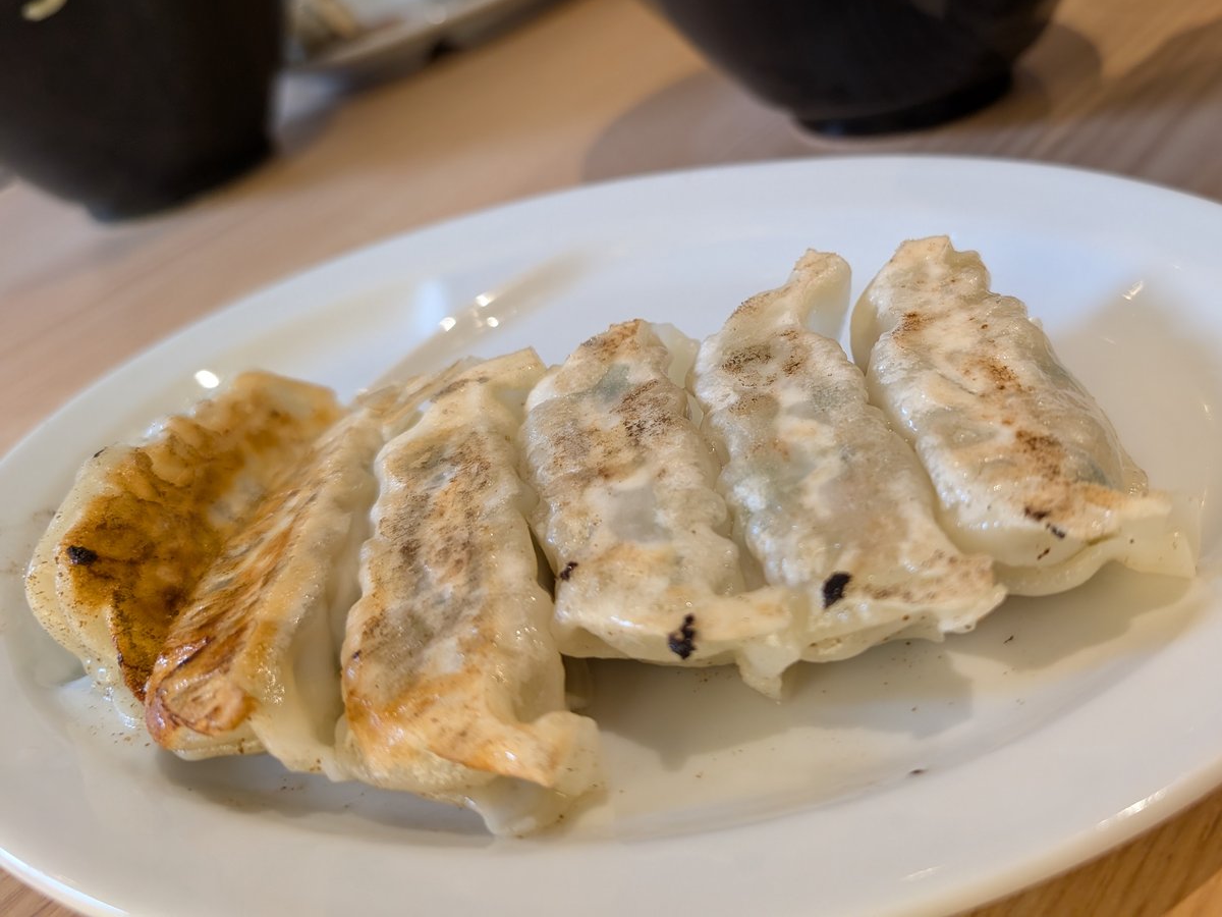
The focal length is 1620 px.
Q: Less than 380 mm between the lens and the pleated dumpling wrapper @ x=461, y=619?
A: Yep.
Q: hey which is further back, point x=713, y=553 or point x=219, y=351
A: Point x=219, y=351.
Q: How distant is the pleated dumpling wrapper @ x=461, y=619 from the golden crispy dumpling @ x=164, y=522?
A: Approximately 74 mm.
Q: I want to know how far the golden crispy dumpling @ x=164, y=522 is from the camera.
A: Approximately 281 mm.
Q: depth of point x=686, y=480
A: Approximately 250 mm.
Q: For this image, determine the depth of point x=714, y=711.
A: Approximately 242 mm.
